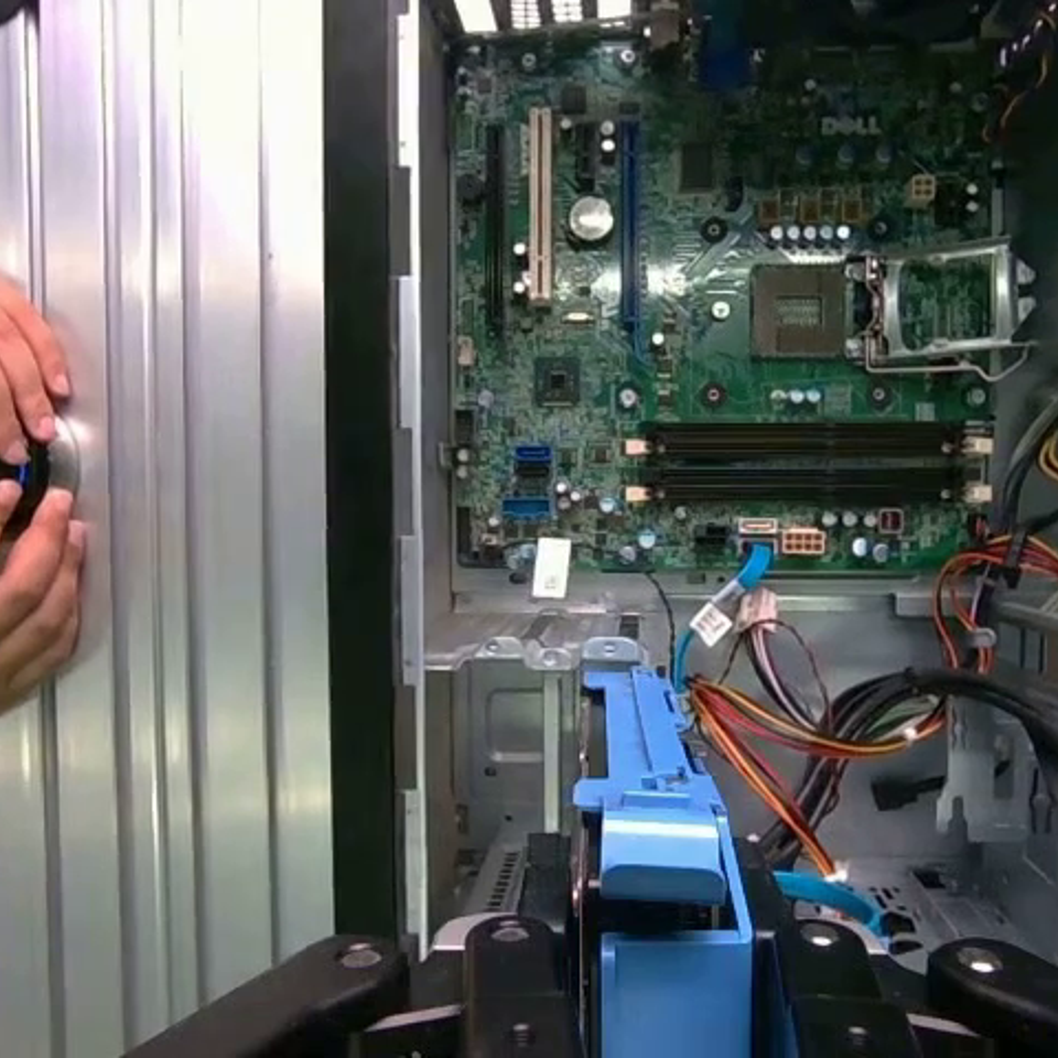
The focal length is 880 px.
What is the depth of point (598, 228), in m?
0.391
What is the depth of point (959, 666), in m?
0.385
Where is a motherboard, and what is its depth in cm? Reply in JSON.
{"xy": [713, 318], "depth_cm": 39.6}
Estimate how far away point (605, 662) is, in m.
0.261
